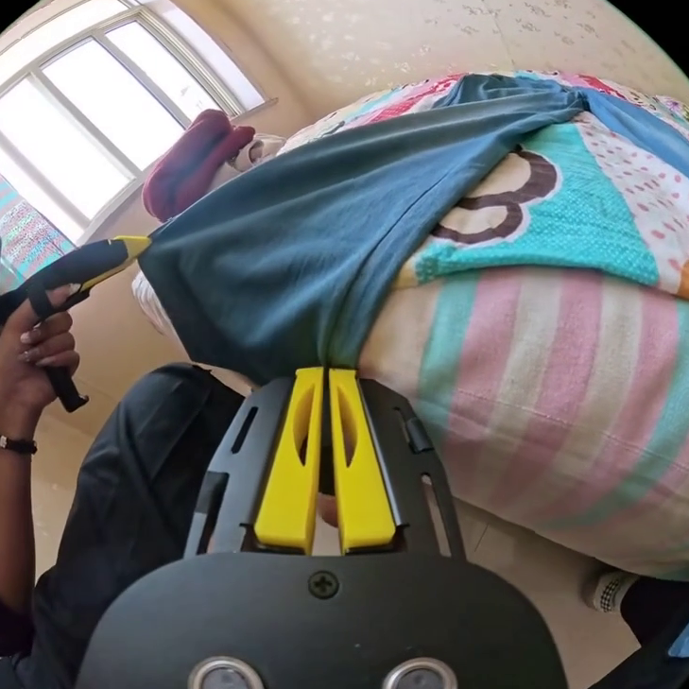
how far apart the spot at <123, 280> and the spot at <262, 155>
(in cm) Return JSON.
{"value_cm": 114.6}

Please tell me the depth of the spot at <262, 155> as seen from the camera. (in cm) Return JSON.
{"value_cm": 45.3}

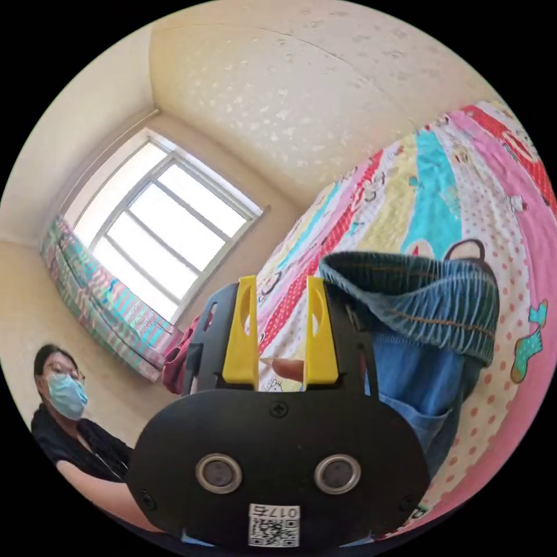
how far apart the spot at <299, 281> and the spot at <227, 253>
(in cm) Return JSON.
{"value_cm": 124.7}

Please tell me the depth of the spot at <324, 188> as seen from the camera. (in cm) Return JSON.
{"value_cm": 136.1}

